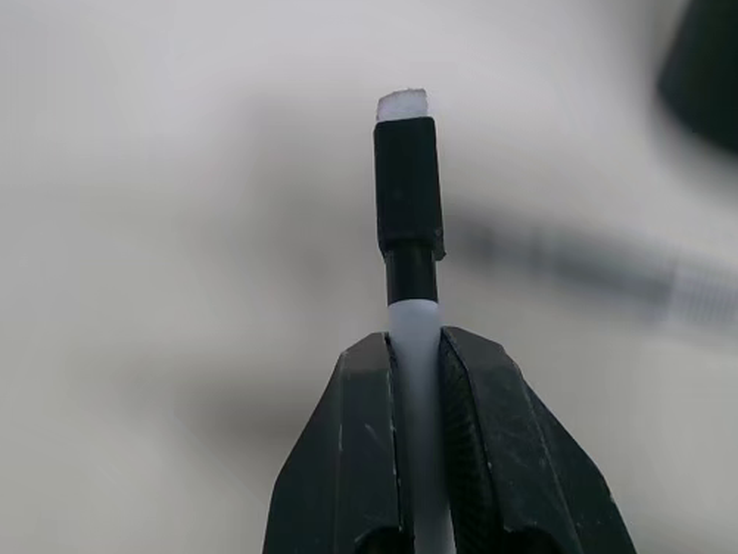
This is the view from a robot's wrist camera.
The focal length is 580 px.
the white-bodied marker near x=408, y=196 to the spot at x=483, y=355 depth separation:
0.024 m
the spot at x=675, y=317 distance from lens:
0.141 m
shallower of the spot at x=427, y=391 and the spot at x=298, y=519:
the spot at x=298, y=519
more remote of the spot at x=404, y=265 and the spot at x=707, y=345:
the spot at x=707, y=345
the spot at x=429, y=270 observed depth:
0.100 m
